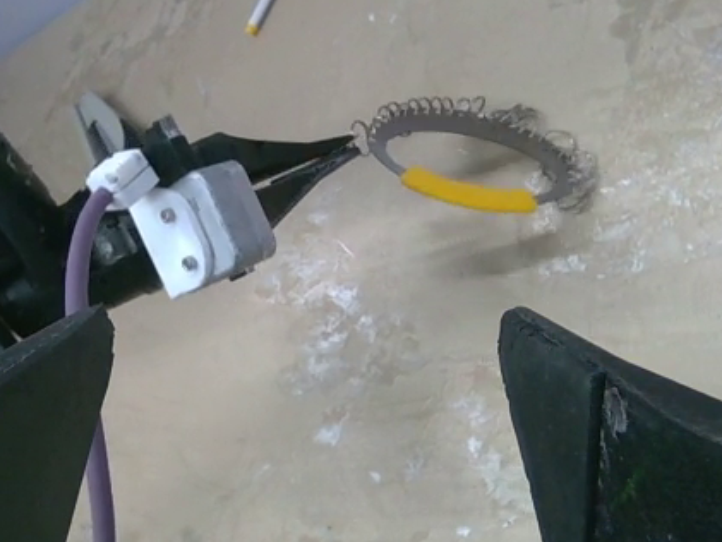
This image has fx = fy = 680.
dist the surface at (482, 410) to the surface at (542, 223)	13 centimetres.
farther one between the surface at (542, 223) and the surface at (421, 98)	The surface at (421, 98).
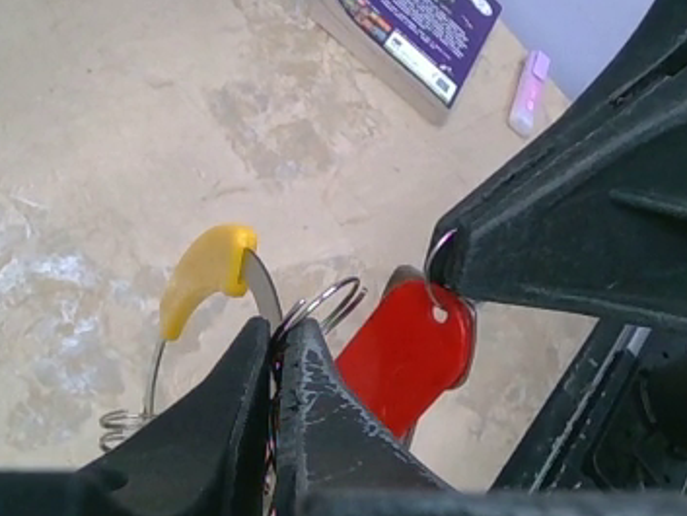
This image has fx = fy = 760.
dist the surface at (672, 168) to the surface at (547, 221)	3 centimetres.
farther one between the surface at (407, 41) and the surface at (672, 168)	The surface at (407, 41).
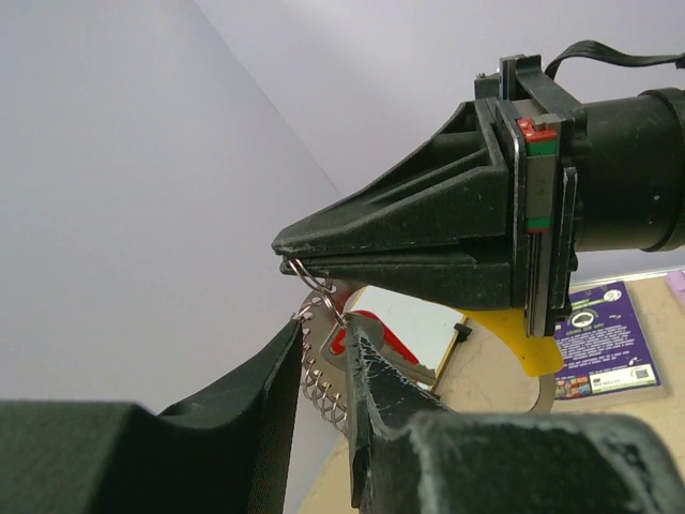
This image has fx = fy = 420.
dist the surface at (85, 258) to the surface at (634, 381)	72 centimetres.
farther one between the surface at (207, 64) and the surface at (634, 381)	The surface at (207, 64).
